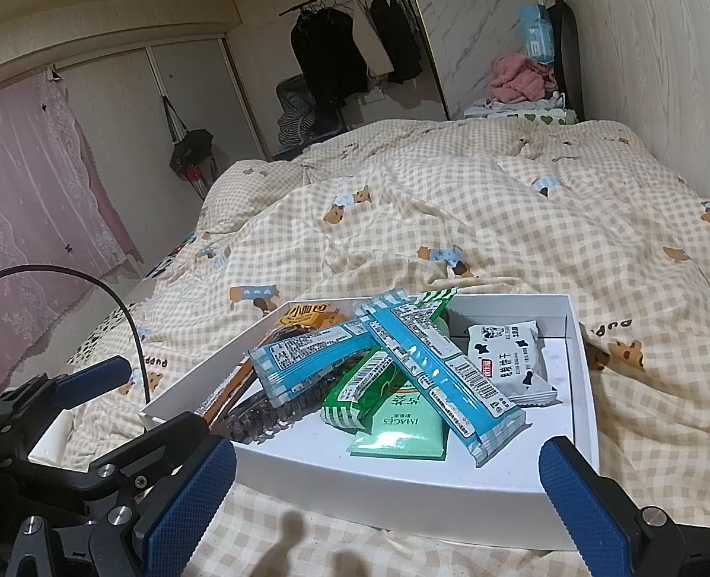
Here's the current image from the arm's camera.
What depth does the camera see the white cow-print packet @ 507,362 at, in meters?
0.21 meters
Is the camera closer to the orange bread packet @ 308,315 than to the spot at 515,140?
Yes
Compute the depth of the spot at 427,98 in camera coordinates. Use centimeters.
231 centimeters
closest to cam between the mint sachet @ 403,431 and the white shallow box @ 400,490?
The white shallow box
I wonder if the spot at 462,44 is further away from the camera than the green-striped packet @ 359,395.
Yes
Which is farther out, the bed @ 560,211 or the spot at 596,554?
The bed @ 560,211
